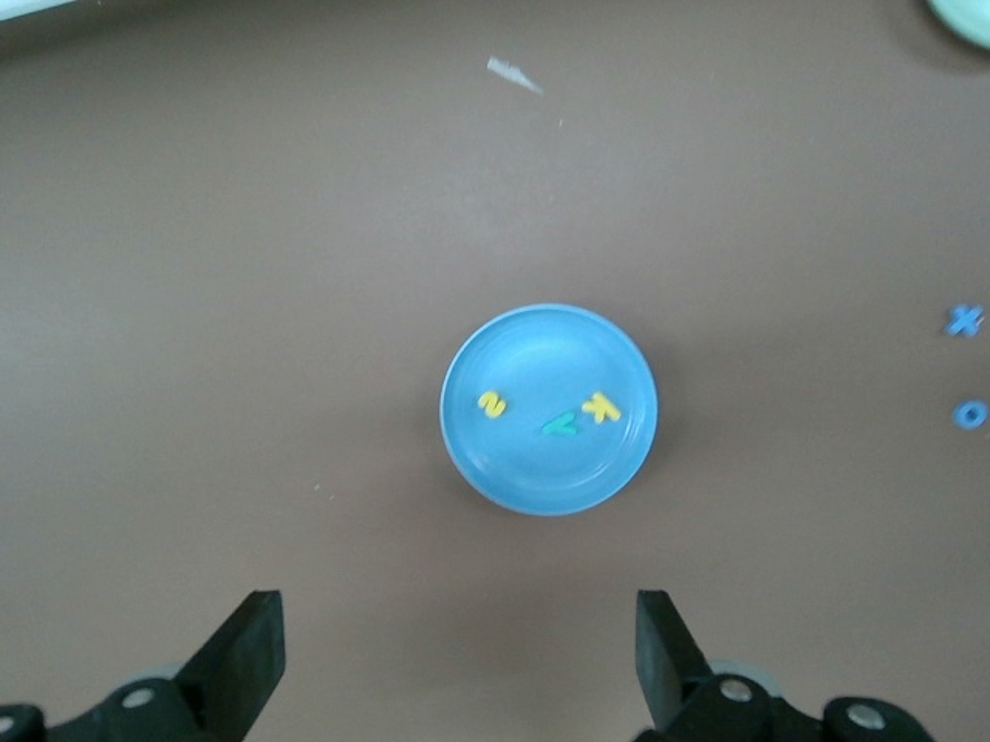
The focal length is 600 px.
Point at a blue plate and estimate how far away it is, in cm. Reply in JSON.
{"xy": [548, 401], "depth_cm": 56.5}
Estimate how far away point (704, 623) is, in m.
0.600
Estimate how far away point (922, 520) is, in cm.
57.3
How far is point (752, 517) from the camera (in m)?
0.580
